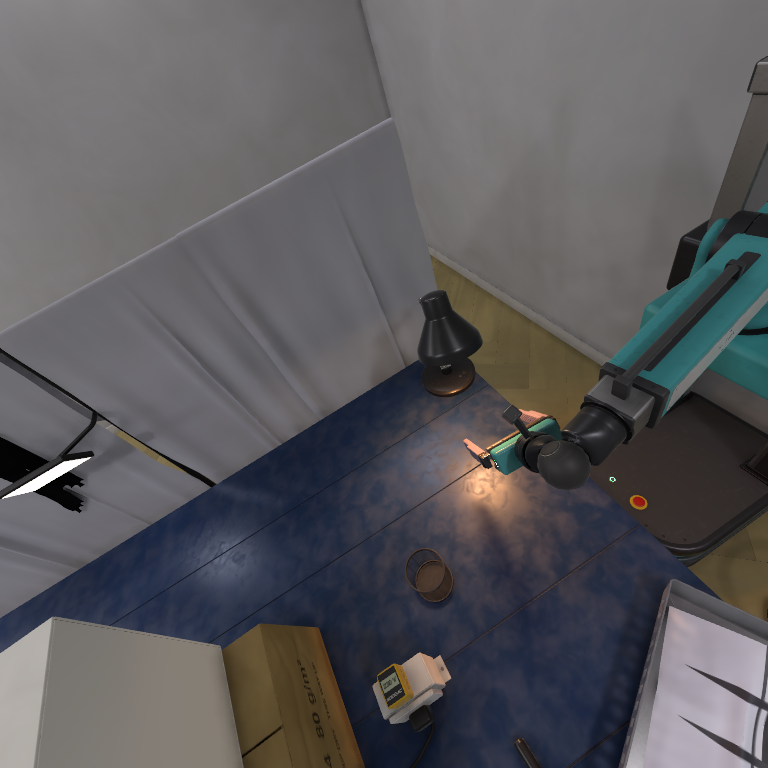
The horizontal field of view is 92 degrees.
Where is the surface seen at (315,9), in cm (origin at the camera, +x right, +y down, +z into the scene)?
(-36.2, -198.0, 193.8)

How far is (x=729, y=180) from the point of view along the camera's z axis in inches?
31.36

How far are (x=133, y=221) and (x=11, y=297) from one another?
80.9 cm

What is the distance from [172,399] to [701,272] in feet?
3.944

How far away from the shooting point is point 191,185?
2148 mm

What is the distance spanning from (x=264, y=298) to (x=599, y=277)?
1.403m

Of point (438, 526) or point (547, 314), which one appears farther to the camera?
point (547, 314)

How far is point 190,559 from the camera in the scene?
3.381 ft

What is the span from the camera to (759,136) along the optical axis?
28.18 inches

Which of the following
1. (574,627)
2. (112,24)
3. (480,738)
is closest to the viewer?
(480,738)

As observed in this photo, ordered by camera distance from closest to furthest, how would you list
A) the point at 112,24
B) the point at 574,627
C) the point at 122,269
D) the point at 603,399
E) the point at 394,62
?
the point at 603,399 → the point at 574,627 → the point at 122,269 → the point at 112,24 → the point at 394,62

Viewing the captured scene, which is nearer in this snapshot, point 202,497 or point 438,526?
point 438,526

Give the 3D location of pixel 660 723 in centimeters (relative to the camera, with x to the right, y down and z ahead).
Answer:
(43.0, 52.7, 56.9)

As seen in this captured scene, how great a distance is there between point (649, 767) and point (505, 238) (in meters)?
2.027

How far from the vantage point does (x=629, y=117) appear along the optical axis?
111.9 centimetres

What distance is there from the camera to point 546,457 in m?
0.546

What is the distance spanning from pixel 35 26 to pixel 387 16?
158.7 cm

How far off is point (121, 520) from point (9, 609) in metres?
0.482

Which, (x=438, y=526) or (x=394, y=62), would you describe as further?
(x=394, y=62)

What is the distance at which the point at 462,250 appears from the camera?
252.7cm

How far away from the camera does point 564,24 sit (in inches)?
44.79

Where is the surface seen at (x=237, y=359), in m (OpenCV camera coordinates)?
(-0.400, -0.067, 1.000)

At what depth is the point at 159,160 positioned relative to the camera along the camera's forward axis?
79.59 inches
